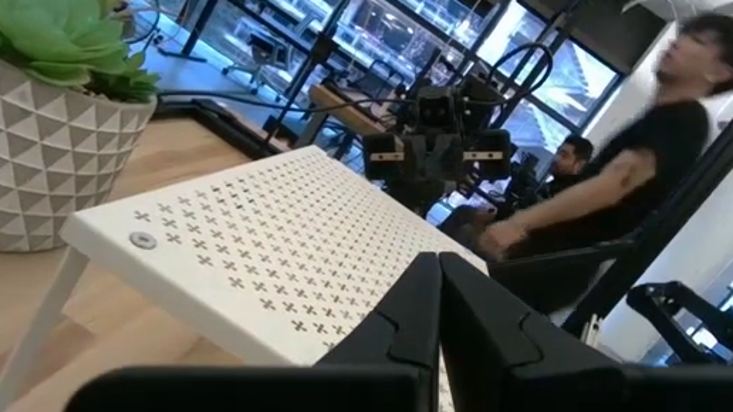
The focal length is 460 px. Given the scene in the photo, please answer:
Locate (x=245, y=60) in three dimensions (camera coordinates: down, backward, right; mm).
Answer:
(-1241, -3958, -1026)

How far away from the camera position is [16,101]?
0.28 m

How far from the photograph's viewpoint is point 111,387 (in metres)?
0.04

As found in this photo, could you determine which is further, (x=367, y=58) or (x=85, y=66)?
(x=367, y=58)

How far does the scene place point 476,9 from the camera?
3.59 meters

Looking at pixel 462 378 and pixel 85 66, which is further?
pixel 85 66

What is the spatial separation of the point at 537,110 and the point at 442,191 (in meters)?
3.65

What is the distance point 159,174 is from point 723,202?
4.25m

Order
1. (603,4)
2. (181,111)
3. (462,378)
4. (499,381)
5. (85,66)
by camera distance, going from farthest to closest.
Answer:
(603,4), (181,111), (85,66), (462,378), (499,381)

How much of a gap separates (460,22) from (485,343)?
3.90 m

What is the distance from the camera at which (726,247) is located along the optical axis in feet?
11.46

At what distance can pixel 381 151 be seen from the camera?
0.60m

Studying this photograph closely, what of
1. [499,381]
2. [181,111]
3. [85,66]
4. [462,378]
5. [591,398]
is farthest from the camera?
[181,111]

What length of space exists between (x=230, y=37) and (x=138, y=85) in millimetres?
3988

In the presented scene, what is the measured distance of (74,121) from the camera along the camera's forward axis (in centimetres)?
30.0

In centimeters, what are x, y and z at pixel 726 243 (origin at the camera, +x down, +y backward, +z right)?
(30.5, -348.9, 290.5)

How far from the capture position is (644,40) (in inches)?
140.80

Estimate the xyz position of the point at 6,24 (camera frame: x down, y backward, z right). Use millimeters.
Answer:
(-100, -262, -197)

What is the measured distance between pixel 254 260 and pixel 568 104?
4.10 metres

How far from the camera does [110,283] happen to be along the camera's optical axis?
0.38 metres

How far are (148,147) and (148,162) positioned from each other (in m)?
0.05

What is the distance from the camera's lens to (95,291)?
1.189ft

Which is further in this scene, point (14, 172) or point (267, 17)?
point (267, 17)
